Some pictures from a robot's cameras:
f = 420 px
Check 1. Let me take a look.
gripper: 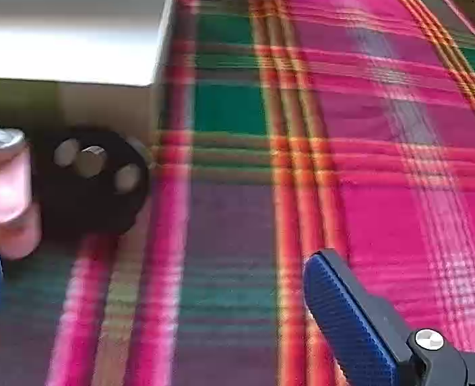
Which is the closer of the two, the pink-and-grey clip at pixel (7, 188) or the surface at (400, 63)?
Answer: the pink-and-grey clip at pixel (7, 188)
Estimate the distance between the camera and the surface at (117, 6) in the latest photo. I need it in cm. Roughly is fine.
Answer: 24 centimeters
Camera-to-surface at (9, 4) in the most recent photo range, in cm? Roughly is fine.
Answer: 24 centimeters
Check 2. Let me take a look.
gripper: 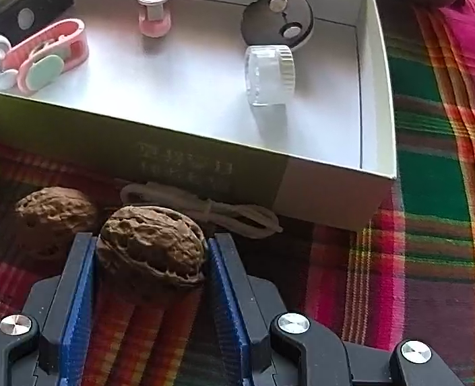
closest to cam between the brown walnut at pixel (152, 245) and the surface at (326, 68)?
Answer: the brown walnut at pixel (152, 245)
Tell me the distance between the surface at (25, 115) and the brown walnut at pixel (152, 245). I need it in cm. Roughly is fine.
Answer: 8 centimeters
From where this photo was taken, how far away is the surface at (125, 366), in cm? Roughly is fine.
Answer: 12 centimeters
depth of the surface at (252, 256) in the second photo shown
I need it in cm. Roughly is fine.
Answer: 15 centimeters
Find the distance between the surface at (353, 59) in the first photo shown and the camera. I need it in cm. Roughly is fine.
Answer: 25 centimeters
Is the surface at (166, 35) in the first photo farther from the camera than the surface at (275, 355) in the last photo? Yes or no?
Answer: yes
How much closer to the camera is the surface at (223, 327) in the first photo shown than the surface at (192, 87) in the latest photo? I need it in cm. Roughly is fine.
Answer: 6 centimeters
